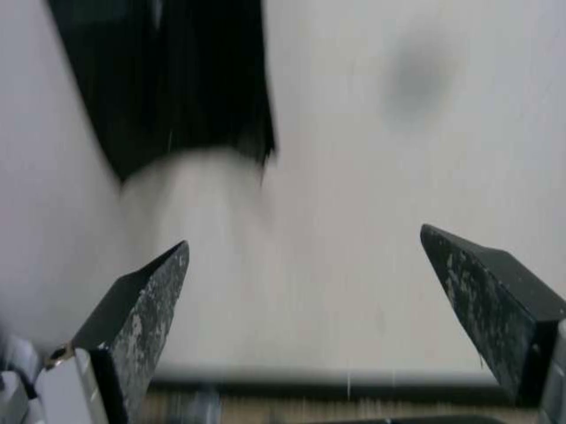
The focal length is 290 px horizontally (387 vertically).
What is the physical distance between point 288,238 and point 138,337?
1.278 ft

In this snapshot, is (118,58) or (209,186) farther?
(209,186)

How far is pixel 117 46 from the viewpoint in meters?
0.32

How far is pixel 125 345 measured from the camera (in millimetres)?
79

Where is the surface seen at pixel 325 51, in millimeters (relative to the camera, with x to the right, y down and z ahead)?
(57, -159, 372)

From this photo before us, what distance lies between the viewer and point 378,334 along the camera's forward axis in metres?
0.53

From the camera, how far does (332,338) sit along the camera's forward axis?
0.54 m

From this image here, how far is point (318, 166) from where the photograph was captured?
0.43m

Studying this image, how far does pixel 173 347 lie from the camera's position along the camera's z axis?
0.56 metres

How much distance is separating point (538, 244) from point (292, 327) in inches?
16.50

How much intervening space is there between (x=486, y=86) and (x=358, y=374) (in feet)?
1.33

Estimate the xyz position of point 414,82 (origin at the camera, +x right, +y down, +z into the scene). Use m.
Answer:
(0.178, -0.133, 0.381)

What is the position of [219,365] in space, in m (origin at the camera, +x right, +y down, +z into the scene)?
(-0.126, 0.229, 0.575)

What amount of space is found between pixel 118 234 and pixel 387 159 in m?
0.44

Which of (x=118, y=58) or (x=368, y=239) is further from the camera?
(x=368, y=239)

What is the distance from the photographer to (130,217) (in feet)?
1.54

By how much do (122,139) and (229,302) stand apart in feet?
0.90

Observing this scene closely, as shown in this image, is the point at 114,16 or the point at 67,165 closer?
the point at 114,16

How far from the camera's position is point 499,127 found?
395 millimetres

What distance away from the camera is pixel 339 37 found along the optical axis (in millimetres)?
366

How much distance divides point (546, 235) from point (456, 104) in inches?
9.28
